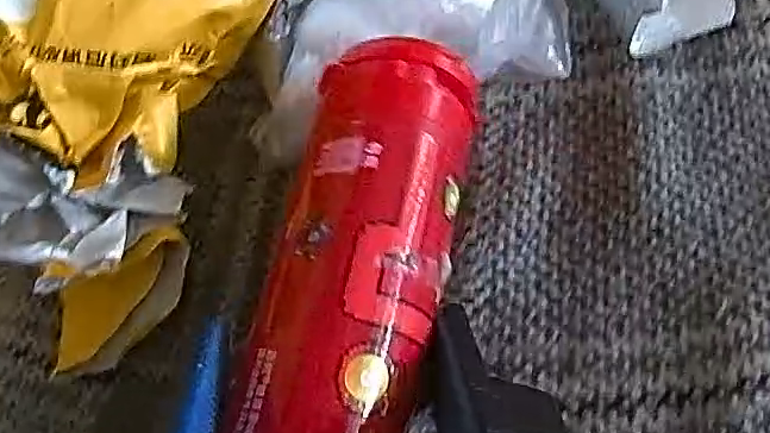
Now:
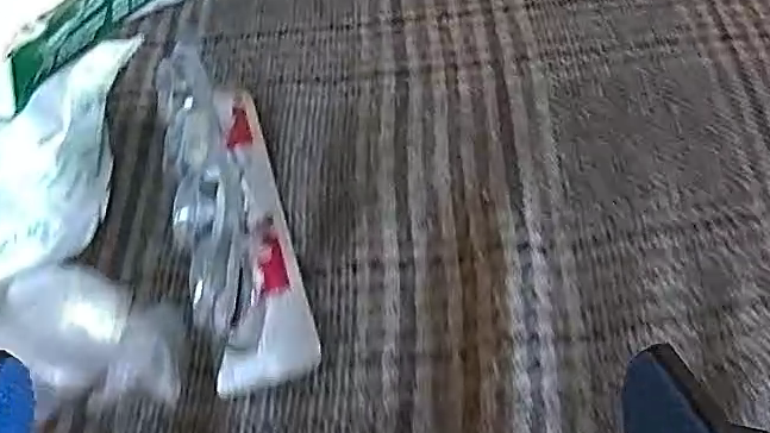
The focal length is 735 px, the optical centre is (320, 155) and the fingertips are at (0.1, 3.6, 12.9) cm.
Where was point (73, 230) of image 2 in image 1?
out of view
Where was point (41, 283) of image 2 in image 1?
out of view
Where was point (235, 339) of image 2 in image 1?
out of view
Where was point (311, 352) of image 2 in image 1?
[722, 6]
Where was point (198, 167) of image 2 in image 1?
out of view
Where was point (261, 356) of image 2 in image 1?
[668, 12]
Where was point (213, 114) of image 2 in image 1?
out of view
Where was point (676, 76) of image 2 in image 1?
out of view
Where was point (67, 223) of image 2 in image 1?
out of view
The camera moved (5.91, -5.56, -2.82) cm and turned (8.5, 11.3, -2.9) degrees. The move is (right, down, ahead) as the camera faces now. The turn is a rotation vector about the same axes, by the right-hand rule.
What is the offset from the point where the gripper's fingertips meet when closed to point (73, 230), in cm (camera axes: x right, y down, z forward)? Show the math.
Match in image 1: out of view, so can't triangulate
Depth by eye ≈ 20.6 cm
Right of the camera ≈ -7.3 cm
Down from the camera ≈ 2.2 cm
Offset = (right, down, depth) − fingertips = (-7.3, 2.2, 20.6) − (0.1, 3.6, 12.9) = (-7.4, -1.4, 7.7) cm
Is that point where the fingertips would close? no
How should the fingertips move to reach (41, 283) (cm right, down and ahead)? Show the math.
Match in image 1: out of view, so can't triangulate
Depth by eye ≈ 17.5 cm
Right of the camera ≈ -7.1 cm
Down from the camera ≈ 3.3 cm
Offset = (right, down, depth) − fingertips = (-7.1, 3.3, 17.5) − (0.1, 3.6, 12.9) = (-7.2, -0.3, 4.6) cm
Is that point where the fingertips would close? no
